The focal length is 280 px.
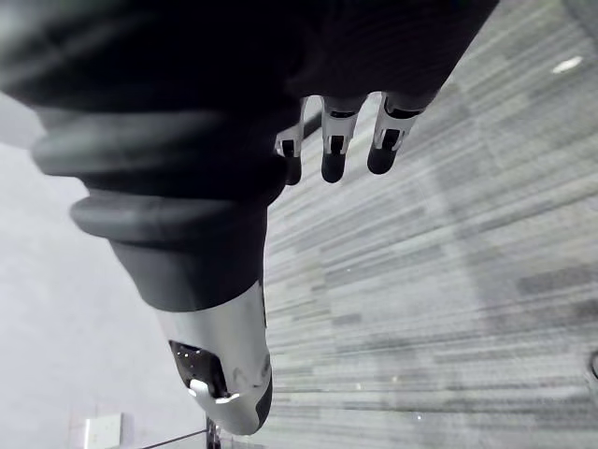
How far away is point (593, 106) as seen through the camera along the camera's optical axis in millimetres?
478

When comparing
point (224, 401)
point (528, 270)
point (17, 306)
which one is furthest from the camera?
point (17, 306)

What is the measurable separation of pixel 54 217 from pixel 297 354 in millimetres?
831

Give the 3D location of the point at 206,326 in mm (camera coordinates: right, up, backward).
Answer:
(-20, -21, -65)

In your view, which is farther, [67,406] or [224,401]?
[67,406]

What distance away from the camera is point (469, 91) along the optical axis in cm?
62.3

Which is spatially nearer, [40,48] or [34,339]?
[40,48]

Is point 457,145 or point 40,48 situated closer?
point 40,48

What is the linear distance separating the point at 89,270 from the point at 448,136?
3.431ft

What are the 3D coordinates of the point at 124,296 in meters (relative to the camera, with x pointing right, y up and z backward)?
(-0.535, -0.196, -0.905)

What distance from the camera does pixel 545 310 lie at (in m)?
0.482

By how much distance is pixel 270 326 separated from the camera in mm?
931

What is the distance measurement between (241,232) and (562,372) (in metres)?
0.642

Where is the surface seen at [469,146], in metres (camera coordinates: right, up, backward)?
(0.379, 0.191, -0.605)

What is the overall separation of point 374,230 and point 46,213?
3.086 feet

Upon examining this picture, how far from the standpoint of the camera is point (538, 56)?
543 millimetres

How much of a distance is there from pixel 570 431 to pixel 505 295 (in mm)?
225

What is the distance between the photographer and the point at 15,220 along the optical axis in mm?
770

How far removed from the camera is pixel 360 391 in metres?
0.684

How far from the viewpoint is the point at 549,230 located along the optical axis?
49.5 cm

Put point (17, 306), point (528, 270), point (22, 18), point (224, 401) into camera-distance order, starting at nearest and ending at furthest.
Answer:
point (22, 18)
point (224, 401)
point (528, 270)
point (17, 306)

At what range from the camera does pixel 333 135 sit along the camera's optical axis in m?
0.140

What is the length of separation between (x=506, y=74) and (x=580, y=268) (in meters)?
0.405
